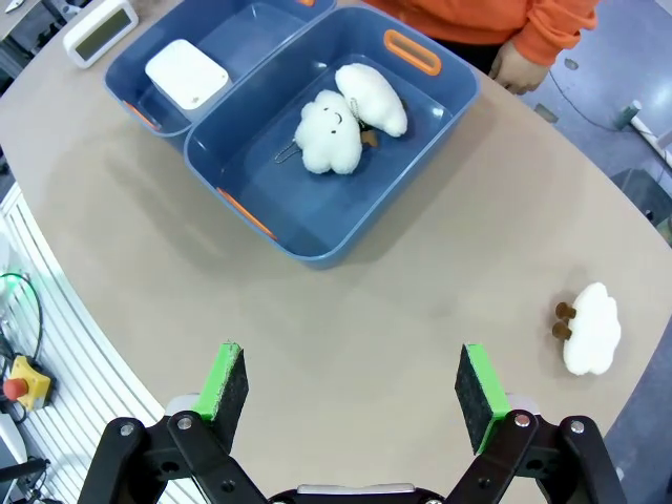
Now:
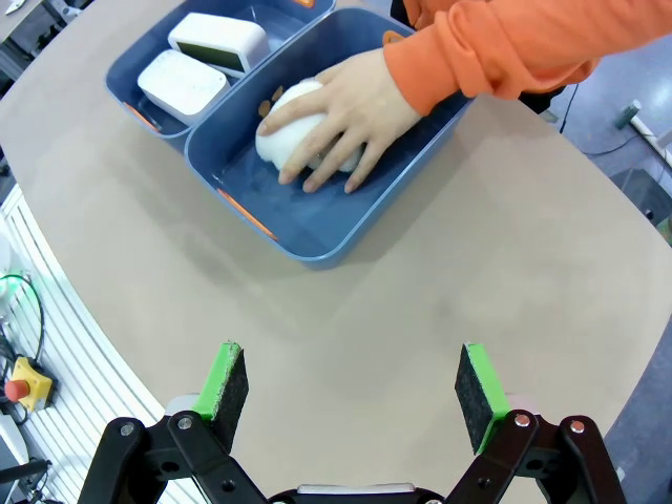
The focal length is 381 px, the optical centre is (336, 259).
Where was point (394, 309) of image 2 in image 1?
[394, 309]
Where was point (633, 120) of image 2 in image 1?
[633, 120]
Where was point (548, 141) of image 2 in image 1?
[548, 140]
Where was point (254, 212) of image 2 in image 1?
[254, 211]
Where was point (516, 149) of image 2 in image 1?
[516, 149]
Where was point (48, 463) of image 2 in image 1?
[47, 462]
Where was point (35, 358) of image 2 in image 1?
[33, 357]
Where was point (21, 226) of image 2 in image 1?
[20, 224]
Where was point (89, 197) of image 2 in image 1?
[88, 196]
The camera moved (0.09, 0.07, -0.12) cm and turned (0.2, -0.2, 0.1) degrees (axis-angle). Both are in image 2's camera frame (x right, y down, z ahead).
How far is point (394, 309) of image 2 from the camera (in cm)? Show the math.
Same point in image 1: (394, 309)
Lens distortion: small
With the camera's turn undone = (394, 309) rotated by (-0.2, 0.2, -0.1) degrees = (395, 310)
Parallax in x = 395 - 394 = 1 px, too small to triangulate
Depth by eye: about 40.5 cm
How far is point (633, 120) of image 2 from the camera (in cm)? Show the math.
Same point in image 1: (633, 120)
Lens distortion: too large to triangulate
Depth by eye: about 127.7 cm
